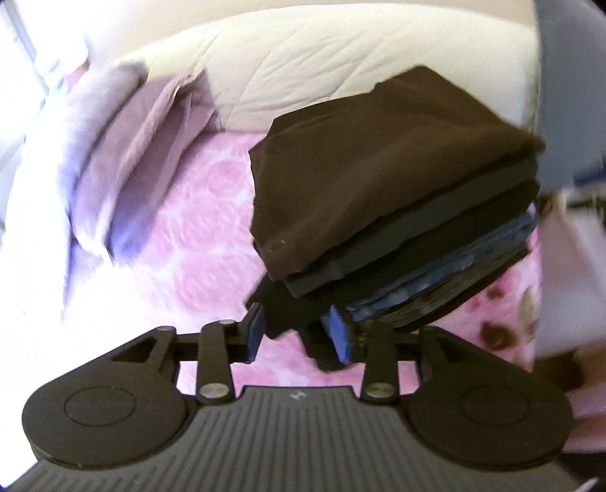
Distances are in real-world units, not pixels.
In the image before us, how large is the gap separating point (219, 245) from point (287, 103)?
1.075ft

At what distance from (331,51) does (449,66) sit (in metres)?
0.228

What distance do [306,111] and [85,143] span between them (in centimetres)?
45.0

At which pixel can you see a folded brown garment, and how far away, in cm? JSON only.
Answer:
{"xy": [379, 170], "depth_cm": 23.4}

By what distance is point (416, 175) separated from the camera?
0.222 metres

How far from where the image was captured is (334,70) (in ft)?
1.548

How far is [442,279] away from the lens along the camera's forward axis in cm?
29.7

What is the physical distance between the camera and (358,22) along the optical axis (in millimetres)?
410

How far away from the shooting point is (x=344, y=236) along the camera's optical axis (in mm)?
221

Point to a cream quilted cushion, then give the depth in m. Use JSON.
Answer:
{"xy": [341, 57], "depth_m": 0.452}

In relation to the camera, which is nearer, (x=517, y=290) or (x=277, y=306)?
(x=277, y=306)

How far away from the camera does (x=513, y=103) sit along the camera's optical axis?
377 mm

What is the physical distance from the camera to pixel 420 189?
0.732 ft

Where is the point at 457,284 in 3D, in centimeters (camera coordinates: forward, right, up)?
(31.9, 19.8, -4.7)

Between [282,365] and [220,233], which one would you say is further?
[220,233]

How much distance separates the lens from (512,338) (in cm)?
31.9

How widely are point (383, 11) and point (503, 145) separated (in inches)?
15.81

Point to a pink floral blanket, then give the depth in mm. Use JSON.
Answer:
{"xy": [197, 257], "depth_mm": 531}

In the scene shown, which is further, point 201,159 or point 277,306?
point 201,159

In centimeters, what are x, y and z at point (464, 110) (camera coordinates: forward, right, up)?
(30.5, 22.2, 18.6)
